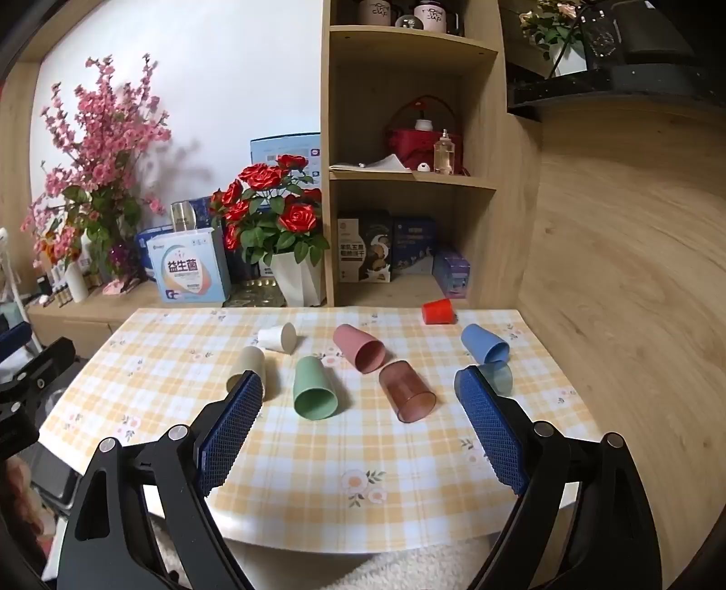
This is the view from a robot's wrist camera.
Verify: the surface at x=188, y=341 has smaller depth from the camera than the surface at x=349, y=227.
yep
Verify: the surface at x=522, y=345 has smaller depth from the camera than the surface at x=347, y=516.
nope
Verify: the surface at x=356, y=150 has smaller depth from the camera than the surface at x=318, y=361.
nope
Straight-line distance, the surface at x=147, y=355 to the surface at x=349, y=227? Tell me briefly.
Around 689 millimeters, point to point.
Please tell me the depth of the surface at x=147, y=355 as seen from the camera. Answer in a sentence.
It's 547 millimeters away.
